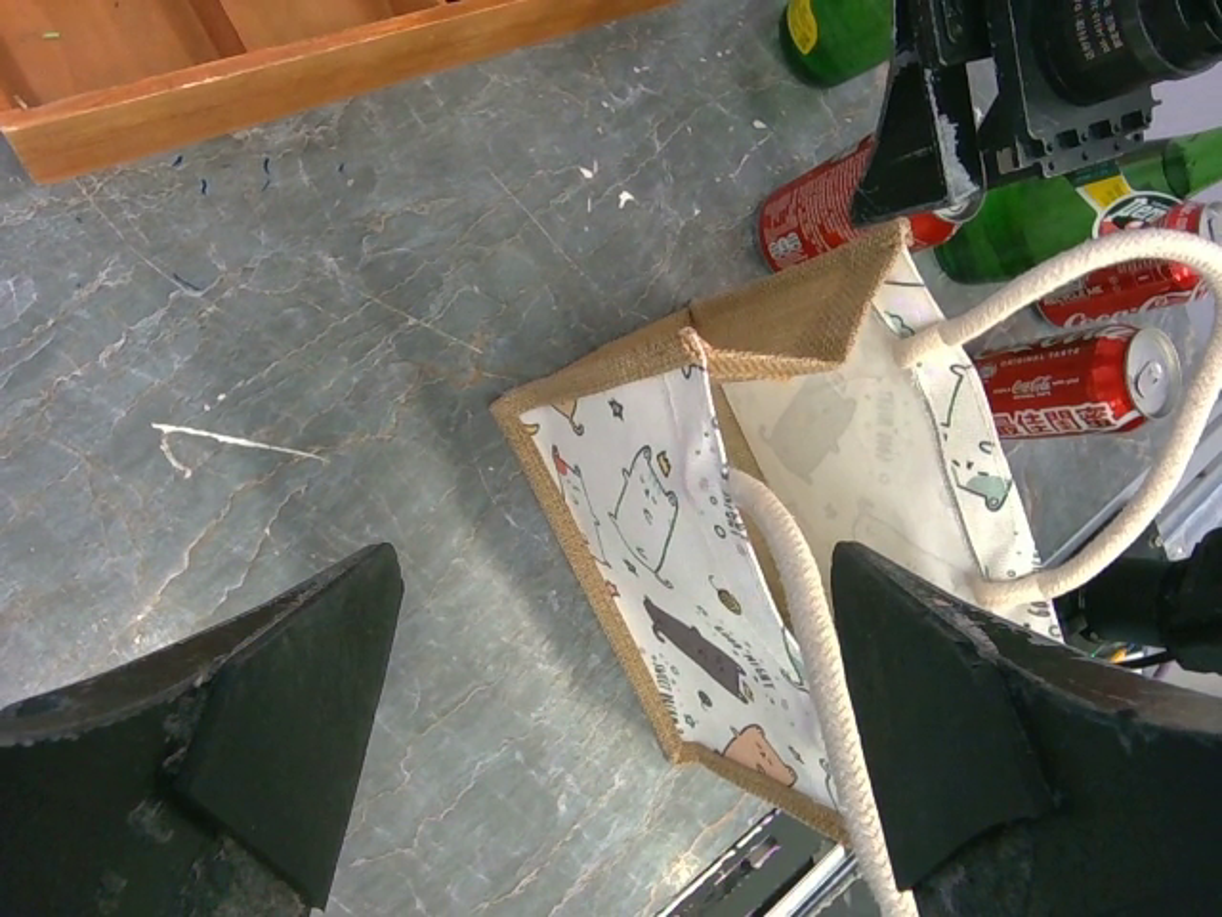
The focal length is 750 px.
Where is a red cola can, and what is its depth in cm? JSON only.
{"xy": [808, 211], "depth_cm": 40.5}
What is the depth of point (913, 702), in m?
0.105
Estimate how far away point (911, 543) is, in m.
0.348
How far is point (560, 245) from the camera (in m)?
0.389
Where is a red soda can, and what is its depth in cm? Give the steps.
Location: (1100, 381)
Opposite edges: (1071, 335), (1091, 432)
Size in pixels = √((1091 - 1071)² + (432 - 335)²) = 99 px
True size ≈ 6.0 cm
Depth = focal length × true size / size in pixels = 750 × 6.0 / 99 = 45.5 cm
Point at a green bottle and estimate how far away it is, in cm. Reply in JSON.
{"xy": [1037, 218], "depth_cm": 45.0}
